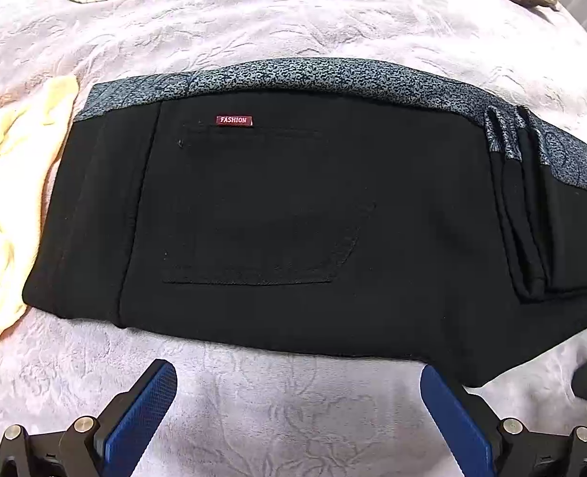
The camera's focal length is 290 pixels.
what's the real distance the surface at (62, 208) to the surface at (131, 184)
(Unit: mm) Around 63 mm.
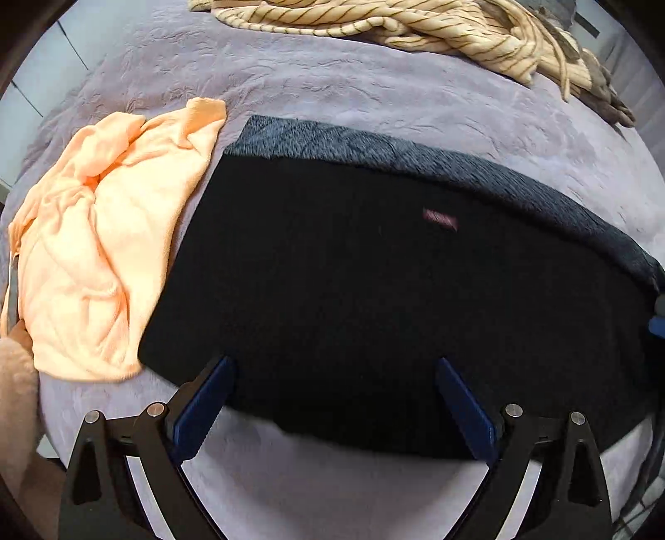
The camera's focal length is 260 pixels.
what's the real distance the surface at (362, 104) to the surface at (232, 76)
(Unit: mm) Around 178 mm.
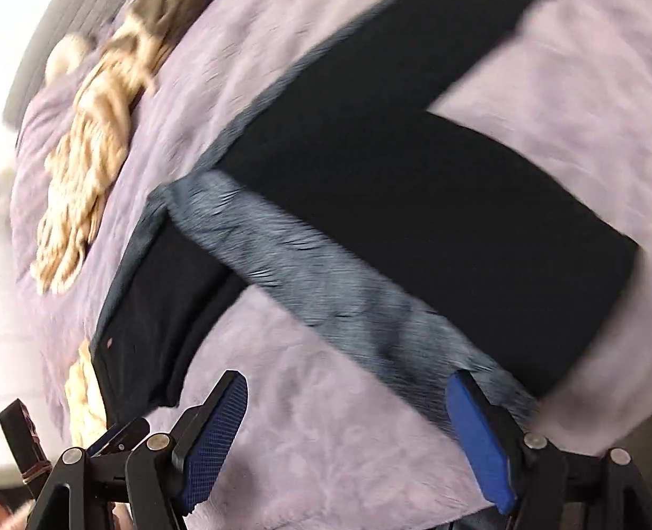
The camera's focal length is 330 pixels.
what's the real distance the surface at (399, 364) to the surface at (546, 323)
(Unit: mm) Around 79 mm.
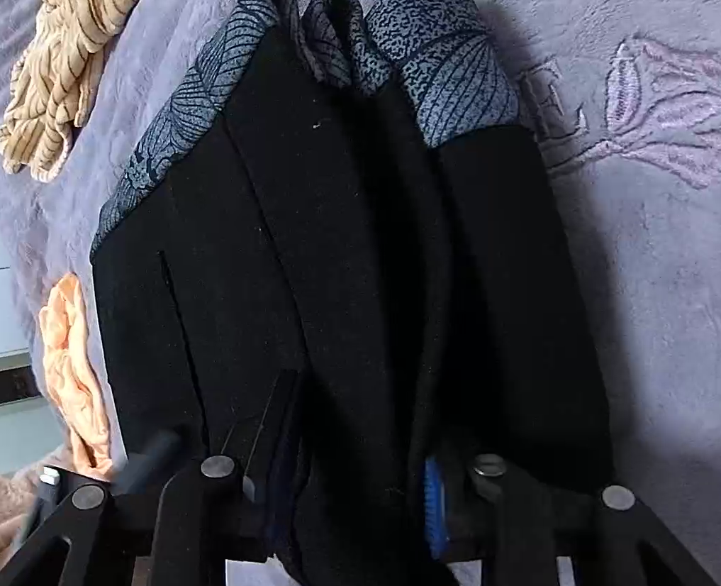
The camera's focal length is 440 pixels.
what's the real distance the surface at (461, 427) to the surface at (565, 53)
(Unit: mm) Around 100 mm.
